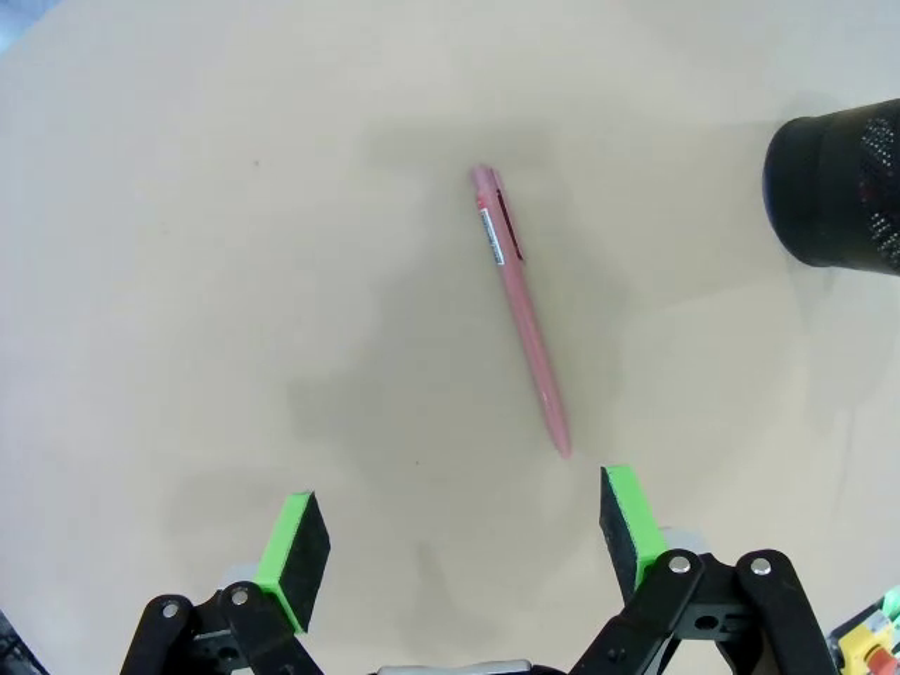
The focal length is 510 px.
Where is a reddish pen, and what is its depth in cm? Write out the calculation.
Location: (521, 310)
Endpoints: (480, 164), (567, 455)
Size in the image = sqrt((567 - 480)**2 + (455 - 164)**2) = 304 px
Actual size ~ 14.5 cm
Distance = focal length * actual size / size in the image = 510 * 14.5 / 304 = 24.3 cm
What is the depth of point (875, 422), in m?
0.25
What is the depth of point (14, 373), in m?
0.24
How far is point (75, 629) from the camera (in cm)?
28.5
